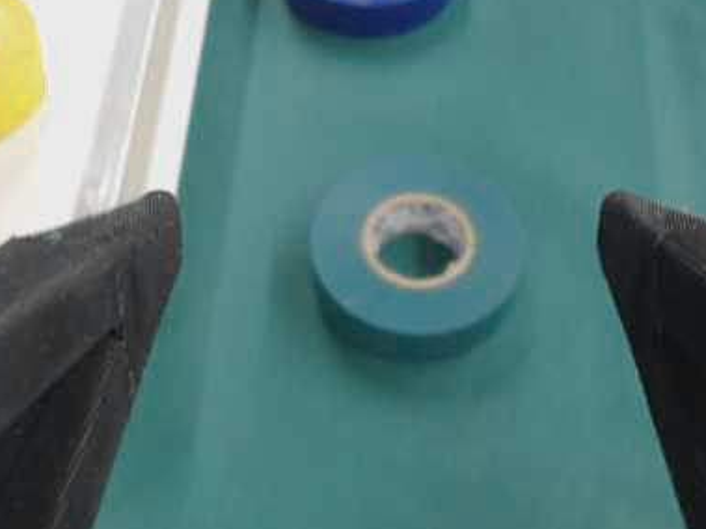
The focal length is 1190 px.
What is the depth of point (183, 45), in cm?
41.2
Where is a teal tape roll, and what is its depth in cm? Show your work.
Position in the image: (416, 241)
Endpoints: (312, 257), (522, 257)
Span in the image = 522 − 312 = 210 px
True span ≈ 6.9 cm
Depth = focal length × true span ÷ span in the image = 1190 × 6.9 ÷ 210 = 39.1 cm
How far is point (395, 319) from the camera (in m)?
0.37
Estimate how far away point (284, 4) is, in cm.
48.3
